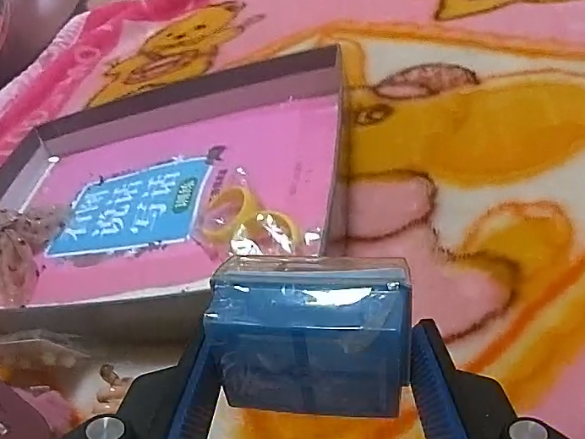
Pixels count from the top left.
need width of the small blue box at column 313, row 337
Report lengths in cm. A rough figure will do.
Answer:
4 cm.
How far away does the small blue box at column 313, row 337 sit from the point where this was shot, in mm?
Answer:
99 mm.
